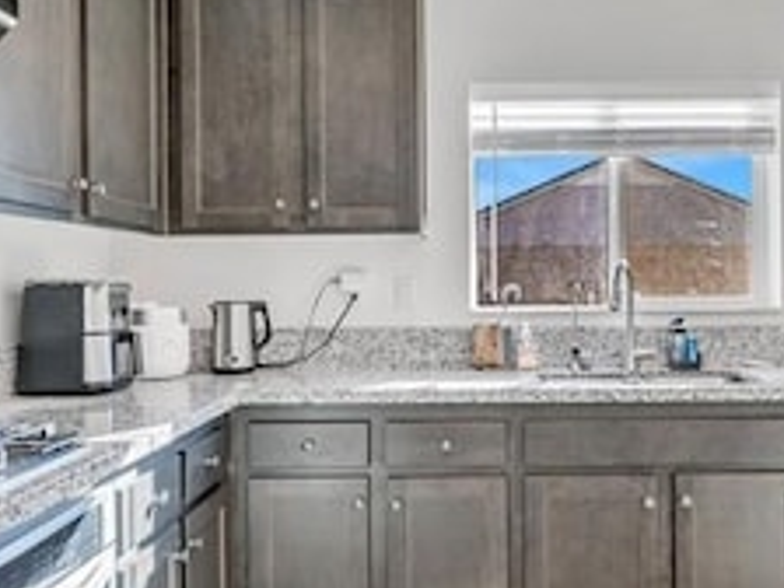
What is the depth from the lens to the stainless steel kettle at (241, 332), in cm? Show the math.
Edges: (241, 299), (241, 374)
True span across the line of sight ≈ 25.7 cm
Span in the image = 374 − 299 = 75 px
Focal length ≈ 980 px
Distance = focal length × true span ÷ span in the image = 980 × 25.7 ÷ 75 = 335.8 cm
